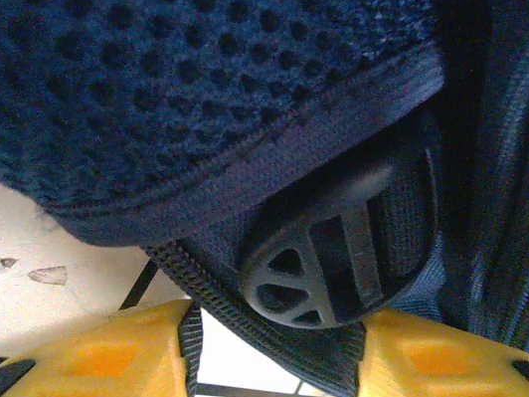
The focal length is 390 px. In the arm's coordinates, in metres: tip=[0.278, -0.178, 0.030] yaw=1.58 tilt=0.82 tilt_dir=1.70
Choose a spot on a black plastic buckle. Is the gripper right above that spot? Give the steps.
Black plastic buckle: pixel (322, 258)
Where the gripper would land: (271, 318)
Offset right in the picture ≈ -0.006 m (measured parallel to the ground, though from here the point appears right of the landing spot)
Offset up in the picture ≈ 0.028 m
Picture right, in the arm's axes = (cos(yaw), sin(yaw)) = (cos(1.58), sin(1.58)) = (-0.009, 1.000)
Picture up, in the arm's axes = (-sin(yaw), cos(yaw)) = (-1.000, -0.009)
Move = offset right × picture right + offset up × picture up = -0.006 × (-0.009, 1.000) + 0.028 × (-1.000, -0.009) = (-0.028, -0.006) m
Target = tip + move = (0.278, -0.178) + (-0.028, -0.006) = (0.250, -0.184) m
Distance to move = √((-0.028)² + (-0.006)²) = 0.029 m
Lined up (within 0.02 m)? 0.029 ≥ 0.02, so no
